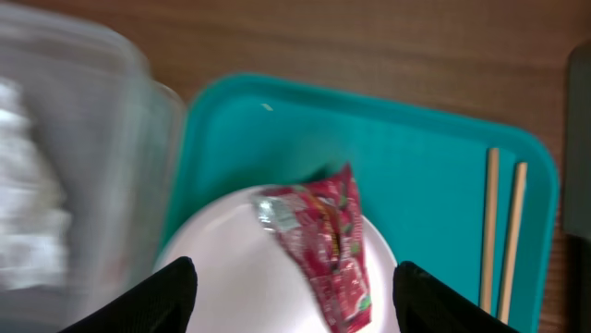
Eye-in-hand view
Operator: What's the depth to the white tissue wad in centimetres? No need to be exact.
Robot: 19
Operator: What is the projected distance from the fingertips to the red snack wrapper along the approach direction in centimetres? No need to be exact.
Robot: 10
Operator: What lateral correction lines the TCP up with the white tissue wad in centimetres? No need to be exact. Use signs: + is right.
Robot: -17
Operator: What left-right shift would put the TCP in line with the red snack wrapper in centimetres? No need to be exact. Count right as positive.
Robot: +1
